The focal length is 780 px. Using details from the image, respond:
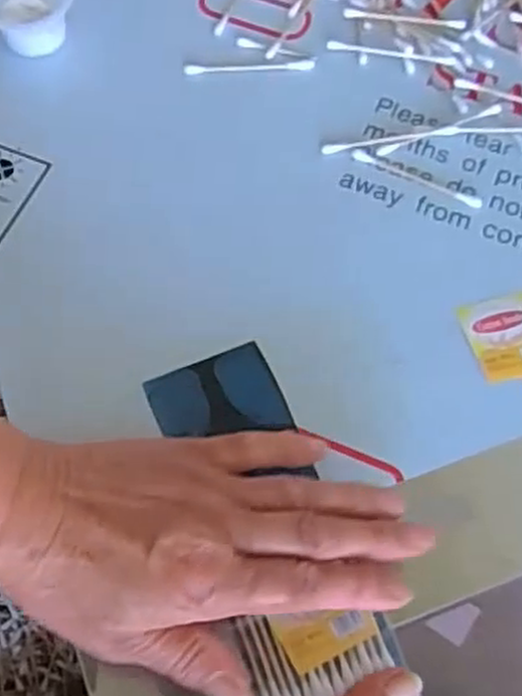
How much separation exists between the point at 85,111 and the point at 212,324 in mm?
152

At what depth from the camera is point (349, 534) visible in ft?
1.001

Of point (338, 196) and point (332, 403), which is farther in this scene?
point (338, 196)

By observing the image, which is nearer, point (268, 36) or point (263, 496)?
point (263, 496)

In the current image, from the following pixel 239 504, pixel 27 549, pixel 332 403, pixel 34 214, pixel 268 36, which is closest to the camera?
pixel 27 549

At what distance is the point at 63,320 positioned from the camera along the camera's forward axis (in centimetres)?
39.1

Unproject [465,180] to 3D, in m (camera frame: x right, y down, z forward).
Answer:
(0.109, -0.089, 0.432)

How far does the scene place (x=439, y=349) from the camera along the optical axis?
0.387 m

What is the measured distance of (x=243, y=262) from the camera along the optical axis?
0.415m

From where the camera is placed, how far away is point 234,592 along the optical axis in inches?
11.13

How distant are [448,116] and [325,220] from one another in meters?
0.099

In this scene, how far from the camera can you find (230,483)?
311 mm

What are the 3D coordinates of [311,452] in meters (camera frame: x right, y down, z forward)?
(0.022, 0.046, 0.338)

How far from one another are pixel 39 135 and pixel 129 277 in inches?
3.99

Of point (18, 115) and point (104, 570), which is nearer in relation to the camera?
point (104, 570)

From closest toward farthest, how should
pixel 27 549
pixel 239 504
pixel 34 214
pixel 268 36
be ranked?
1. pixel 27 549
2. pixel 239 504
3. pixel 34 214
4. pixel 268 36

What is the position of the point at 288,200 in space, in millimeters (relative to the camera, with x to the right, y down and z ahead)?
(14, -78, 426)

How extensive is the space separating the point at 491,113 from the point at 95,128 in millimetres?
219

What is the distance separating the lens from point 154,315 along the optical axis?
0.398 m

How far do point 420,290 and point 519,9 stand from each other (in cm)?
20.0

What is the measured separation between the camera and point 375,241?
0.416 metres

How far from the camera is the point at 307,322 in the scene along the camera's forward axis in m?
0.395

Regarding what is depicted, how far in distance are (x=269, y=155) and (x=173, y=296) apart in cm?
9.8
